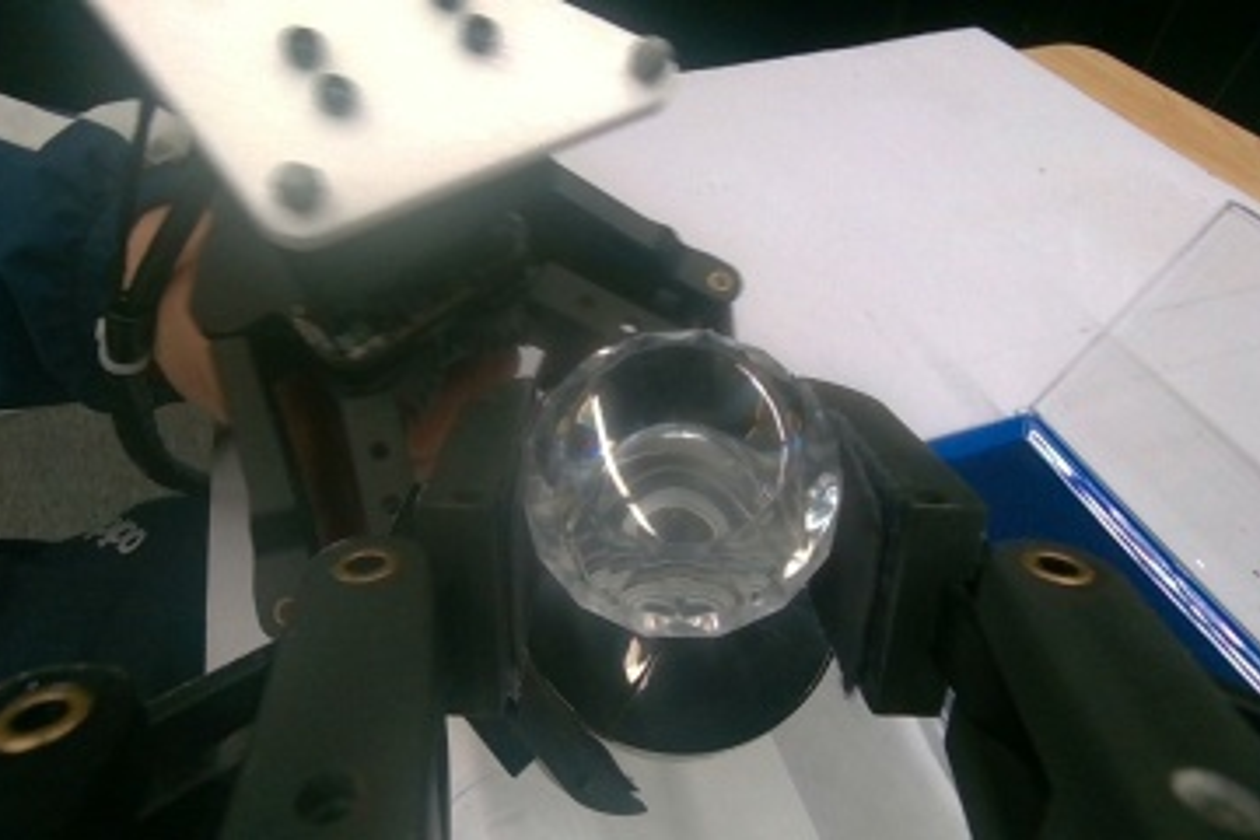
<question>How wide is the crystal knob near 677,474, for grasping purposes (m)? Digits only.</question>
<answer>0.035</answer>
